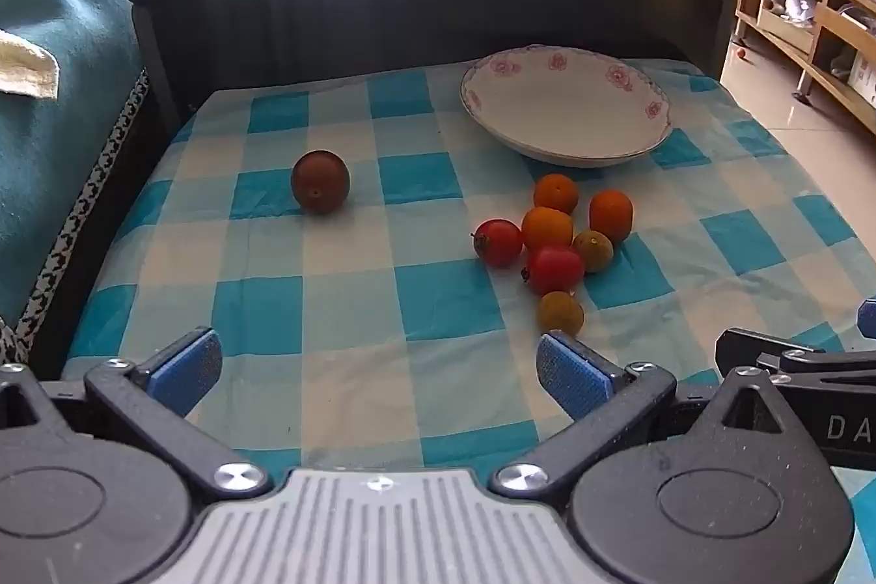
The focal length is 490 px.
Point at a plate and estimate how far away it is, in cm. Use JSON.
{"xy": [575, 107], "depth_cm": 38.3}
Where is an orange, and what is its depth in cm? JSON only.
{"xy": [557, 193], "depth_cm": 29.2}
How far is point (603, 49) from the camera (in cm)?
43.7
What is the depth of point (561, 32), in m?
0.424
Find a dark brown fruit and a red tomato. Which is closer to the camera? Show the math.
Dark brown fruit: pixel (318, 175), depth ≈ 30.7 cm
Red tomato: pixel (496, 239), depth ≈ 26.9 cm
Compare the depths: 26.9 < 30.7
Closer to the camera: red tomato
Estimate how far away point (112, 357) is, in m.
0.240
